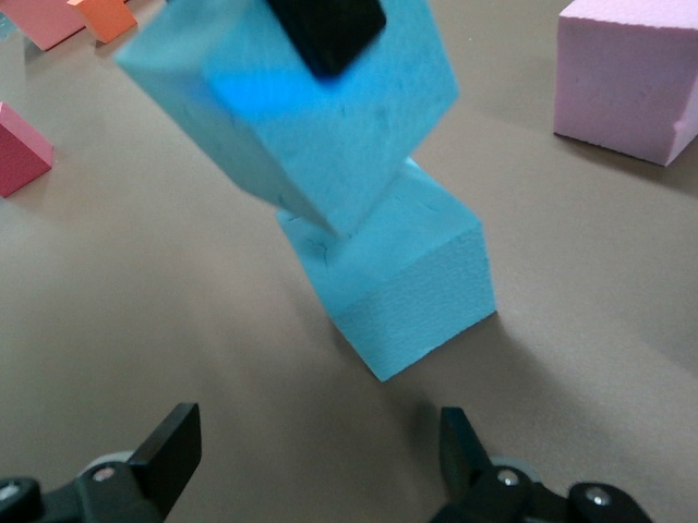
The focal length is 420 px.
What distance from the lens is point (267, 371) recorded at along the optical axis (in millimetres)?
207

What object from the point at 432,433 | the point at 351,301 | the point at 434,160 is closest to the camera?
the point at 351,301

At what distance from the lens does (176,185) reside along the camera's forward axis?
1.119 feet

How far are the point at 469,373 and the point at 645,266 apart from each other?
8.7 centimetres

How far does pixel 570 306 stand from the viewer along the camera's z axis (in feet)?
0.577

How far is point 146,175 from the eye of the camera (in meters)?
0.368

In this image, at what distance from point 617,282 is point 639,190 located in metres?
0.054

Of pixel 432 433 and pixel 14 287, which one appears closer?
pixel 432 433

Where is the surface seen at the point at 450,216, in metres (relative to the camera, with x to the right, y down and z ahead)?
(0.034, -0.016, 0.146)

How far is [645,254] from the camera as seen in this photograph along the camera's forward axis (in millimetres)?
178

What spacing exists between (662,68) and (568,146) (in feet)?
0.193

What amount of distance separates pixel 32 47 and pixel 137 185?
775mm

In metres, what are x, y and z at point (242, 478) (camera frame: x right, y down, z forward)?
(-0.047, 0.092, 0.179)

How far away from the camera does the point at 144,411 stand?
0.218 meters

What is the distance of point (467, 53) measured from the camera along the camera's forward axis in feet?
1.027

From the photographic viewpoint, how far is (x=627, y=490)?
0.135 meters

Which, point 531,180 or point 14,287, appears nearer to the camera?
point 531,180
